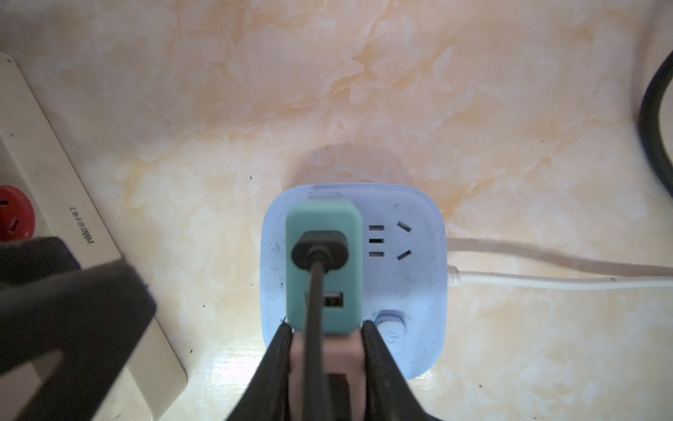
Input: How far does pixel (531, 258) lie from the point of view of this shot?
A: 14.8 cm
B: 9.8 cm
Output: A
Input: Please determine how far apart pixel (219, 105) and pixel (295, 102) are.
A: 2.4 cm
B: 5.0 cm
Output: B
Input: i need the depth for pixel (73, 85)
A: 5.2 cm
B: 28.2 cm
C: 9.1 cm
D: 16.0 cm
Output: D
Input: So is pixel (295, 102) further from the camera than 6 cm, would you say?
A: Yes
B: No
Output: A
Input: How far away from the viewer does pixel (219, 105) sit?
A: 10.7 cm
B: 22.6 cm
C: 7.4 cm
D: 15.6 cm
Output: D
Input: Checking: how far is pixel (178, 173) from my camera right now?
A: 15.8 cm
B: 23.3 cm
C: 34.4 cm
Output: A
Input: Pixel (103, 165) — depth?
A: 16.1 cm
B: 32.0 cm
C: 8.1 cm
D: 63.9 cm
Output: A
Input: Compute the norm of the vector from pixel (236, 234) to pixel (103, 165).
A: 7.0 cm
B: 14.8 cm
C: 10.2 cm
Output: C
